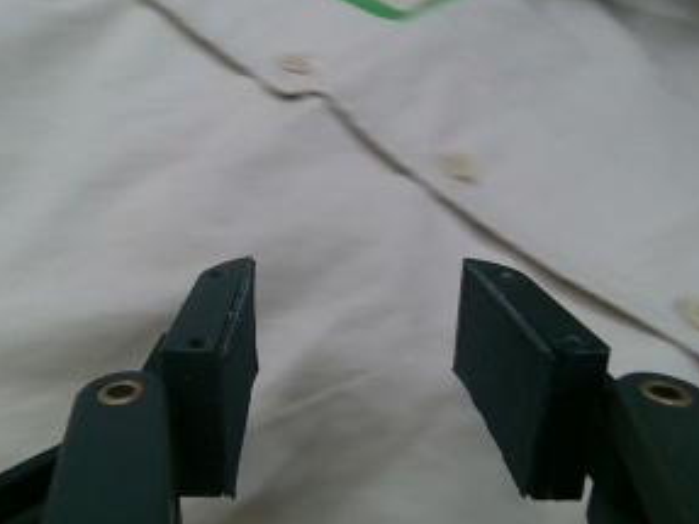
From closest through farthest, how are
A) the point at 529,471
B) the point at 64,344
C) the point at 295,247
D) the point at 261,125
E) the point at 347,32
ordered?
1. the point at 529,471
2. the point at 64,344
3. the point at 295,247
4. the point at 261,125
5. the point at 347,32

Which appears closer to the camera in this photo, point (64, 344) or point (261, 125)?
point (64, 344)

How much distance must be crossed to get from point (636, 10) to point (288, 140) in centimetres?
17.1

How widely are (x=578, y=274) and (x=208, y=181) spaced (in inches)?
4.38

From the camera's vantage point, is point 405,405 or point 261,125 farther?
point 261,125

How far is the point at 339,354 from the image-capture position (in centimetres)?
13.2

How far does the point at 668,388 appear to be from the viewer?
0.228 ft

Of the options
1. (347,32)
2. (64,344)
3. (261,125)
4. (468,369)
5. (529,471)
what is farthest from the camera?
(347,32)

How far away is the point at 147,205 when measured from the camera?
0.15 meters

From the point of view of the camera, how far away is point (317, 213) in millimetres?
157

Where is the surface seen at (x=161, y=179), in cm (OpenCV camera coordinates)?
(-5.8, -2.5, 15.9)

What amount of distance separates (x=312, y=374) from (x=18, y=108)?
5.49 inches

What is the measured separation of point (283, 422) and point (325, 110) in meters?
0.11

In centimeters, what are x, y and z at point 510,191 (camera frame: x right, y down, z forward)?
(5.0, -2.2, 16.8)

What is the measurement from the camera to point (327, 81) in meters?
0.19

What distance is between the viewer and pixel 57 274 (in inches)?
5.41

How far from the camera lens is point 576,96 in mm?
200

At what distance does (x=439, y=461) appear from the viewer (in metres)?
0.12

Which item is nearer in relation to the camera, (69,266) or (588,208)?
(69,266)

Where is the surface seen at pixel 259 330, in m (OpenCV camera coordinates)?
(-0.023, 0.017, 0.134)

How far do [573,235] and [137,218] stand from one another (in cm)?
12.8

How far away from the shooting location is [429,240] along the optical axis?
155 millimetres

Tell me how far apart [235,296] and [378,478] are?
0.193 feet
